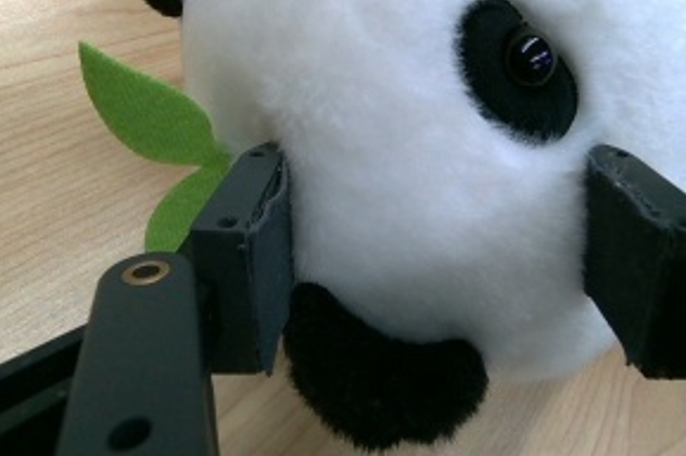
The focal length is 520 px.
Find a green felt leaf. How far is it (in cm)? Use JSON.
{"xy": [155, 117], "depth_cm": 12.7}
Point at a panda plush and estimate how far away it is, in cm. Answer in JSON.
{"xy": [445, 34], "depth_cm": 10.1}
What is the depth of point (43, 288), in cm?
12.6
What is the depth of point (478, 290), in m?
0.107
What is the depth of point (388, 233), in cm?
10.5
